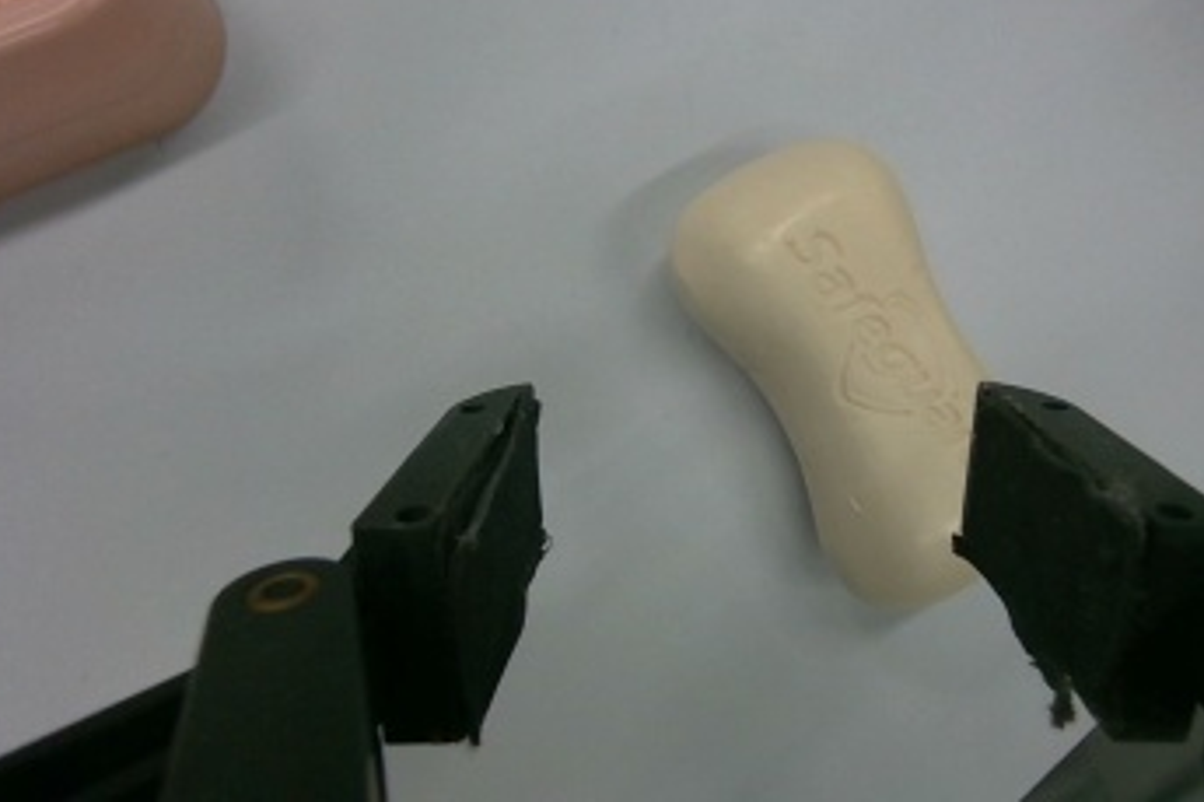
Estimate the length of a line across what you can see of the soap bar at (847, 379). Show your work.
True span: about 3.9 cm
Endpoints: (774, 416), (952, 327)
Span in the image = sqrt((952 - 774)^2 + (416 - 327)^2) = 199 px
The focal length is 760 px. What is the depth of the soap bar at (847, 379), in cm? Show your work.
Depth = focal length * true span / span in the image = 760 * 3.9 / 199 = 14.9 cm
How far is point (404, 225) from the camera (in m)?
0.154
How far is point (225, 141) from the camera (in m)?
0.148
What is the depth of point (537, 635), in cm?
15.1
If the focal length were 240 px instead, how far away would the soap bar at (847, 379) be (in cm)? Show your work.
Depth = focal length * true span / span in the image = 240 * 3.9 / 199 = 4.7 cm
